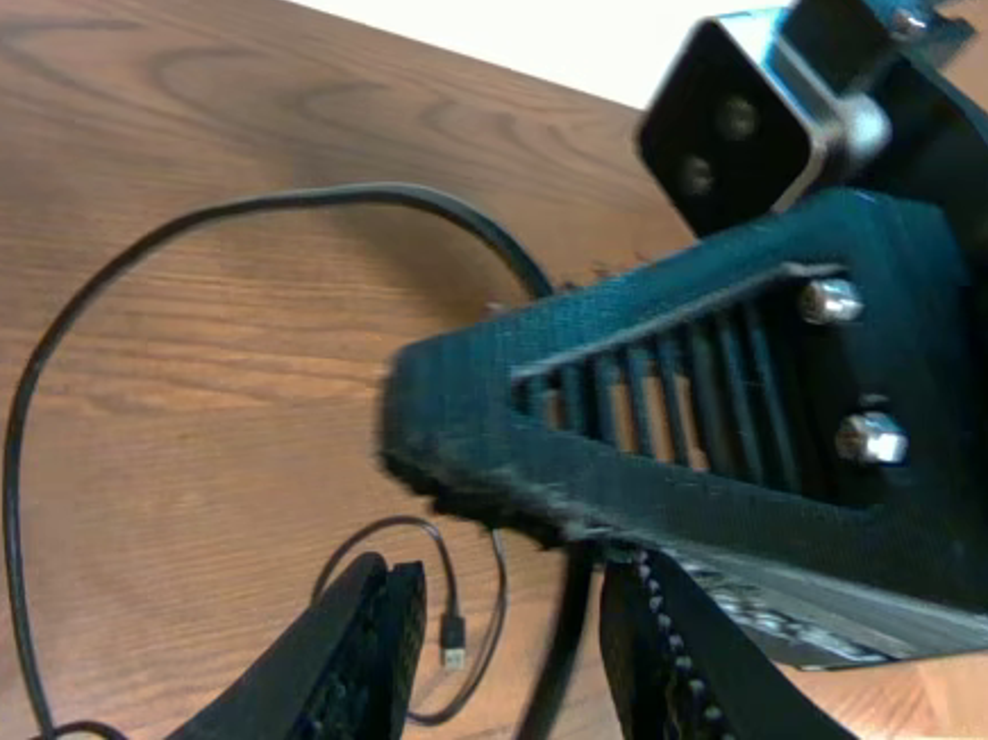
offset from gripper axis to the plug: 44 millimeters left, 332 millimeters down.
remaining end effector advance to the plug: 296 millimeters.
